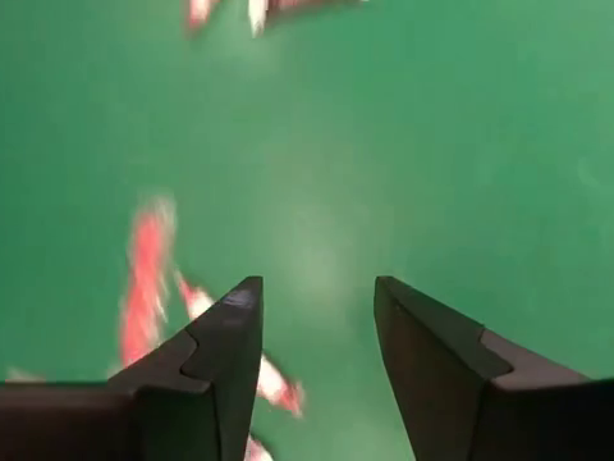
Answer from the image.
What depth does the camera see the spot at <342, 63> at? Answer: About 23.5 cm.
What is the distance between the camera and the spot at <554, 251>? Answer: About 20.2 cm.
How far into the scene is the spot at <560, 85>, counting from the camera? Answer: About 21.2 cm.
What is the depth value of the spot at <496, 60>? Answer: About 21.9 cm.
